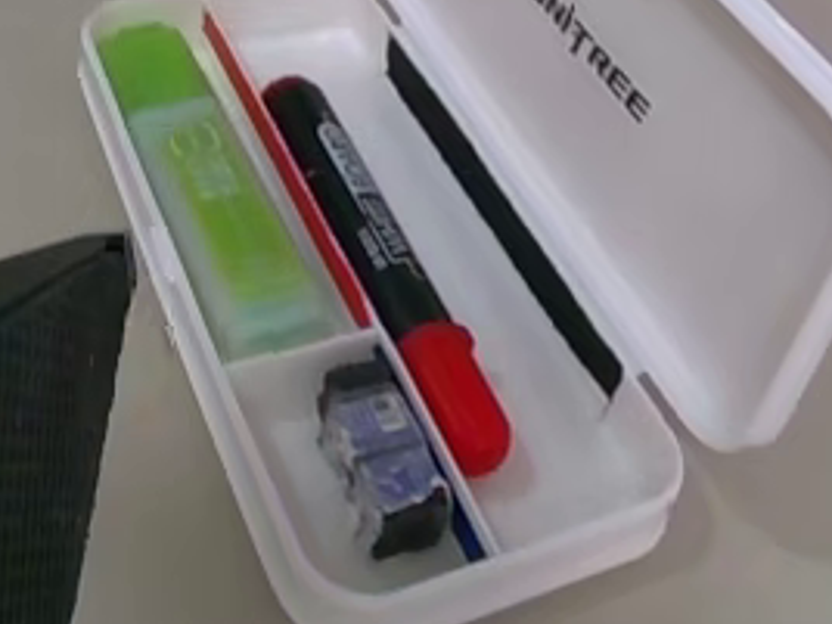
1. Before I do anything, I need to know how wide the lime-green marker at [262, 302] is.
About 0.023 metres.
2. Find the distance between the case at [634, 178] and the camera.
About 0.266 metres.
